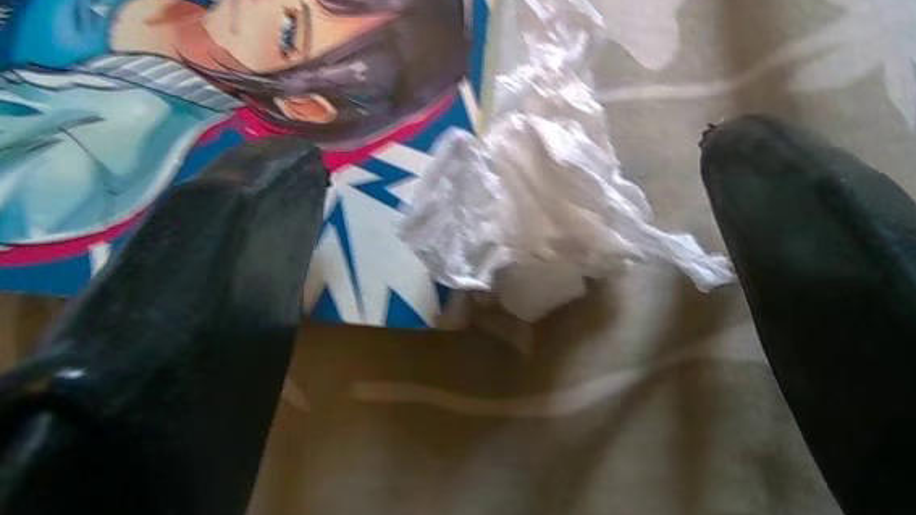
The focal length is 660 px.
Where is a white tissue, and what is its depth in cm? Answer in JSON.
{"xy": [533, 197], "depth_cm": 10.6}
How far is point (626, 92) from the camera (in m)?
0.12
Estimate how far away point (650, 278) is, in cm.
11.7
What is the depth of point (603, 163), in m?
0.10
